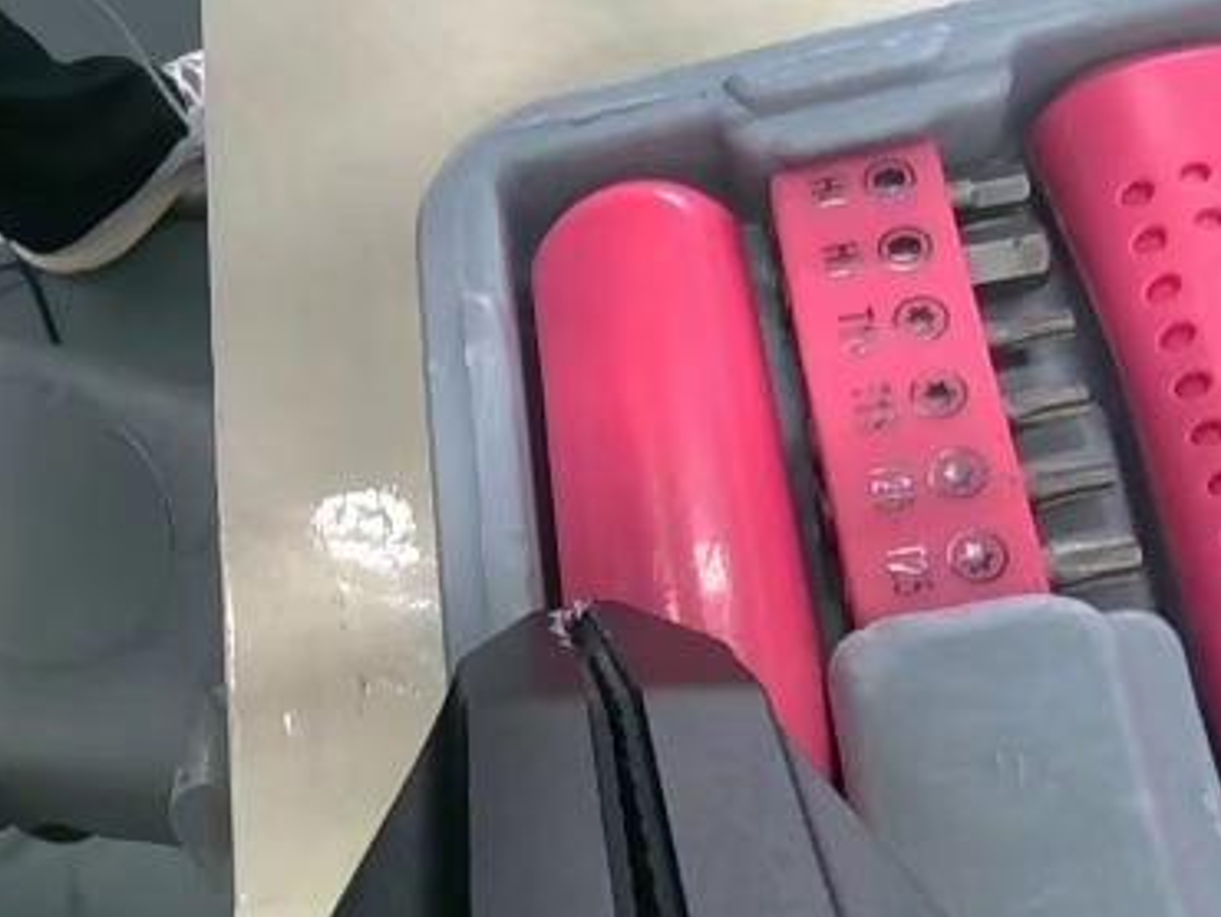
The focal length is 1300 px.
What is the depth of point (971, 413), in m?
0.11
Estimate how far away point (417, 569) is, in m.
0.14
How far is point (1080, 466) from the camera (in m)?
0.11
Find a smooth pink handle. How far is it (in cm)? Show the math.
Location: (658, 440)
Edge pixels: (556, 509), (782, 465)
Size in the image = √((782 − 556)² + (509 − 465)²) = 230 px
Actual size ≈ 2.1 cm
Depth = focal length × actual size ÷ size in the image = 1300 × 2.1 ÷ 230 = 11.9 cm
